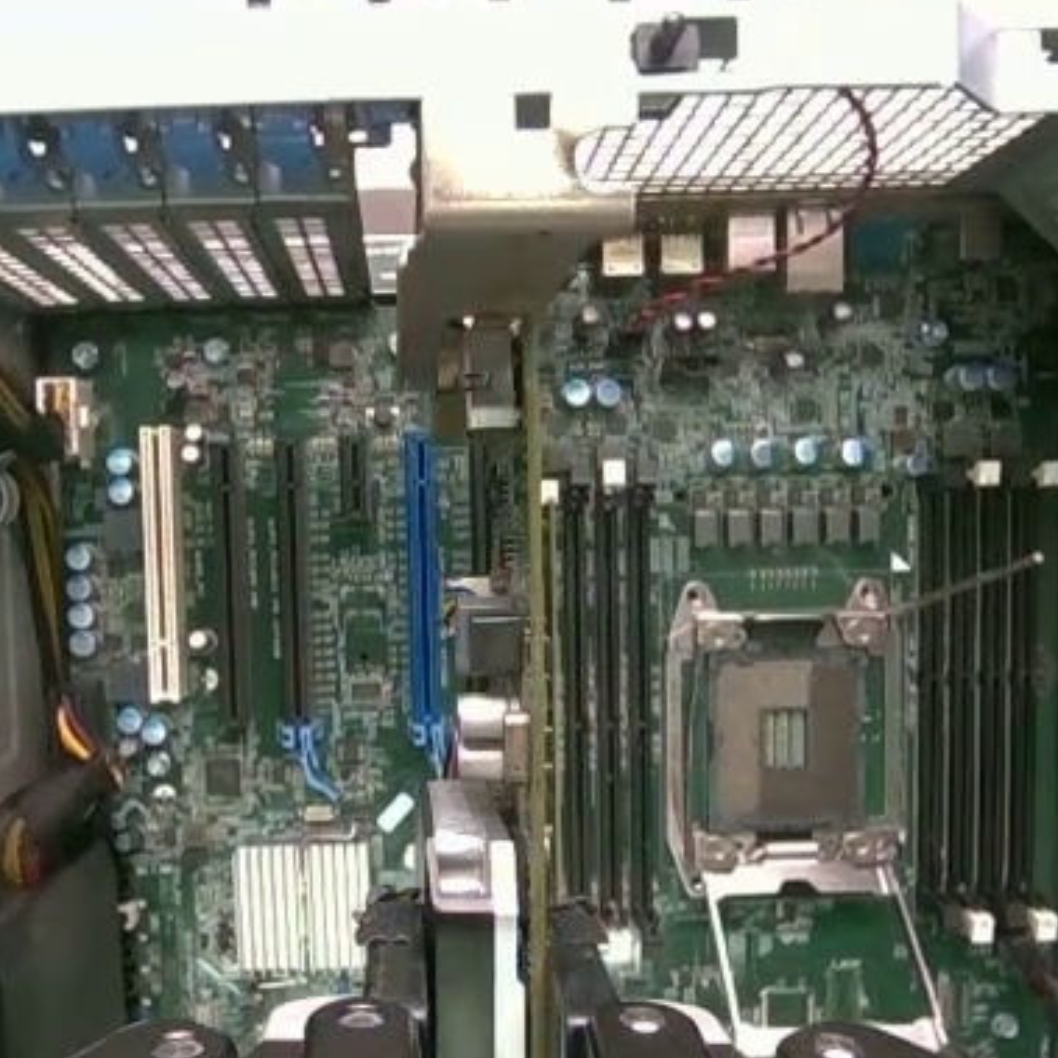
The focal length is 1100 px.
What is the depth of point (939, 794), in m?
0.354
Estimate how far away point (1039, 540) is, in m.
0.348
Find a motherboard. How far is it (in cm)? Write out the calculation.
Location: (794, 492)
Endpoints: (68, 650), (1053, 650)
Span in pixels = 1053 - 68 = 985 px
Physical span: about 31.6 cm
Distance from the camera = focal length * physical span / span in pixels = 1100 * 31.6 / 985 = 35.3 cm
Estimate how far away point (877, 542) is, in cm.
35.1
